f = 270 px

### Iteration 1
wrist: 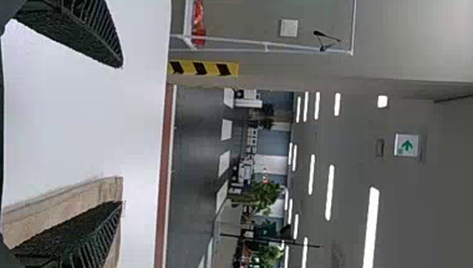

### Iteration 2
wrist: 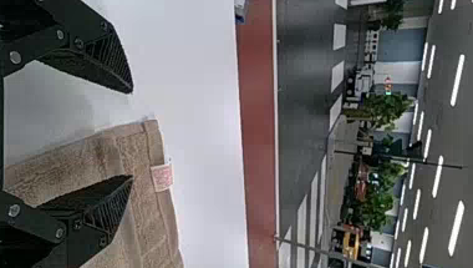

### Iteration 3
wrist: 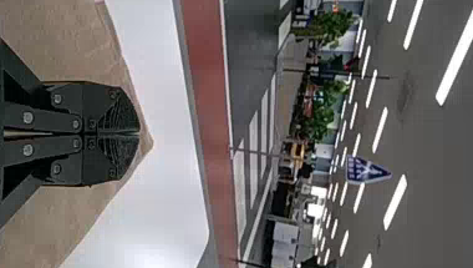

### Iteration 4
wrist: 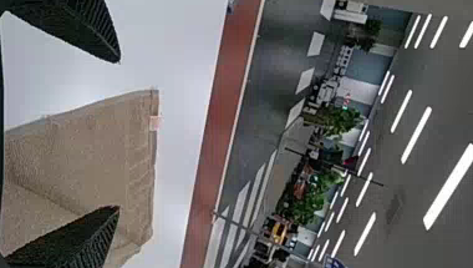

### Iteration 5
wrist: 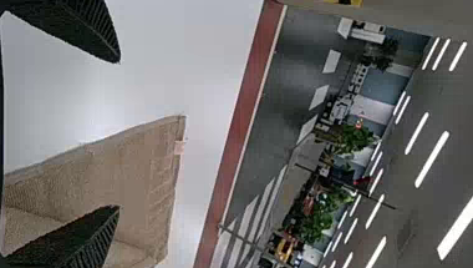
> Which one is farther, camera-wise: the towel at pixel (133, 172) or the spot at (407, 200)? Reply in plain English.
The spot at (407, 200) is further.
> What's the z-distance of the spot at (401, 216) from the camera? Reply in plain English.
5.84 m or so.
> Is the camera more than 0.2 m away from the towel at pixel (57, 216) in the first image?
Yes
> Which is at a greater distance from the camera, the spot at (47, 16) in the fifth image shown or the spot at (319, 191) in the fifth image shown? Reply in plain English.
I'd go with the spot at (319, 191) in the fifth image shown.
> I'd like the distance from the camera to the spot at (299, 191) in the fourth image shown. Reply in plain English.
I'd say 11.75 m.
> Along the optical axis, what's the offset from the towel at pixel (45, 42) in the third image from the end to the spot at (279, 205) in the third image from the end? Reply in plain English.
Approximately 8.77 m.
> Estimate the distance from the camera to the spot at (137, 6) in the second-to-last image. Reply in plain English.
The camera is 0.33 m from the spot at (137, 6) in the second-to-last image.
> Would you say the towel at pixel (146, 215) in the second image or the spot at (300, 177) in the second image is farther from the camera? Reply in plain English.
The spot at (300, 177) in the second image, it's more distant.
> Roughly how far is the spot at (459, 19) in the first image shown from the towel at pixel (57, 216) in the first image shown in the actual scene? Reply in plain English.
It's about 2.54 m.
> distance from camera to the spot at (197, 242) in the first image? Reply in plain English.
Looks like 4.83 m.
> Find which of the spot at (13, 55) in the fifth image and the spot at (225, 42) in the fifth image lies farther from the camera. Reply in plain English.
The spot at (225, 42) in the fifth image is further away.
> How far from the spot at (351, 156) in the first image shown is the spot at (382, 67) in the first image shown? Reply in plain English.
3.44 m or so.
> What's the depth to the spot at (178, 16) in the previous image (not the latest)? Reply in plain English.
Estimated at 0.41 m.
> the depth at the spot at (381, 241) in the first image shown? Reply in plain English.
3.61 m.
